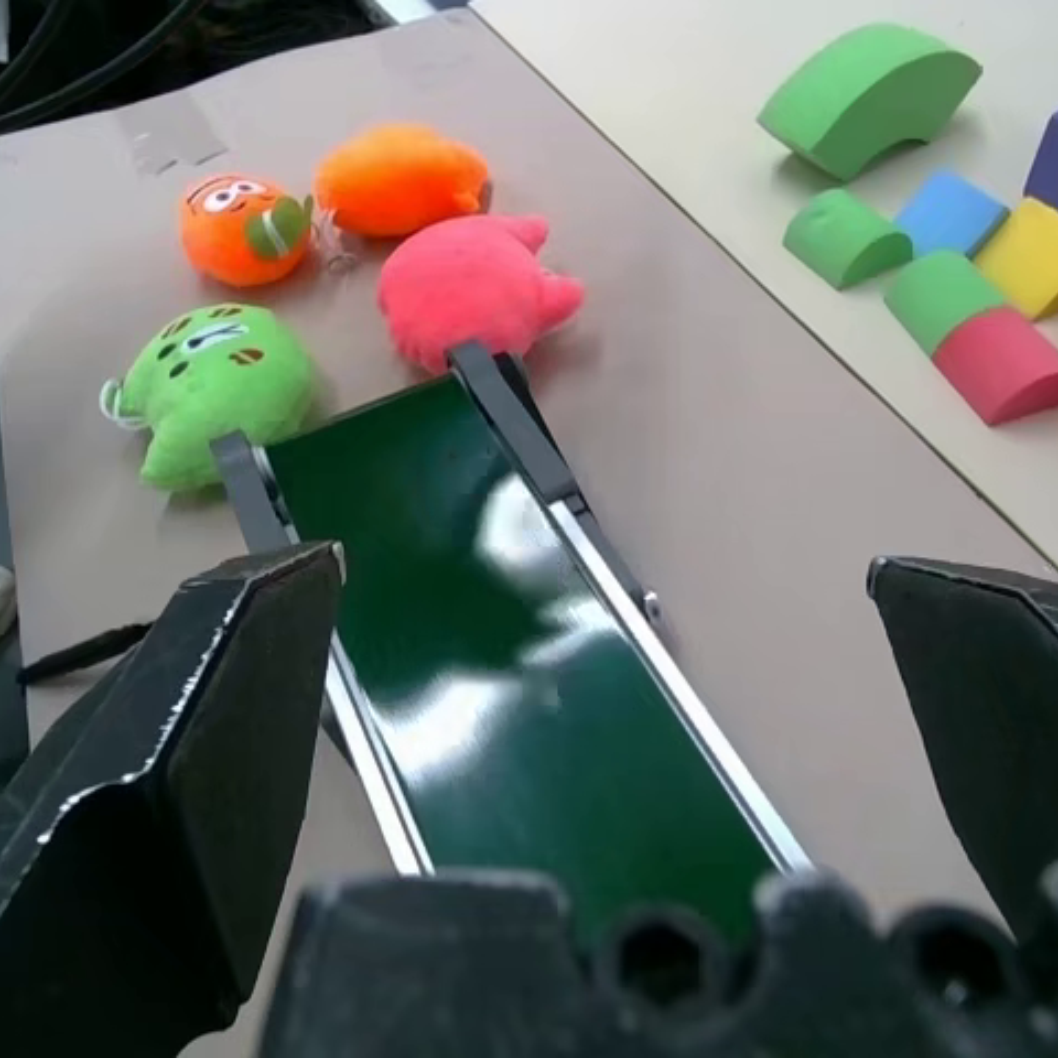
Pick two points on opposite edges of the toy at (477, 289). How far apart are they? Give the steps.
Real size ≈ 8.1 cm
Edge pixels: (392, 332), (536, 260)
Apparent size = √((536 − 392)² + (332 − 260)²) = 161 px
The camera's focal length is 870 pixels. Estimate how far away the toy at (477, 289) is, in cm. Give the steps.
Depth = focal length × real size / apparent size = 870 × 8.1 / 161 = 43.8 cm
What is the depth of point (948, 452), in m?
0.387
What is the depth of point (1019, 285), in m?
0.435
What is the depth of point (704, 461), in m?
0.396
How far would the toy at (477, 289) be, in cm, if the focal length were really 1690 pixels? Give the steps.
Depth = focal length × real size / apparent size = 1690 × 8.1 / 161 = 85.0 cm
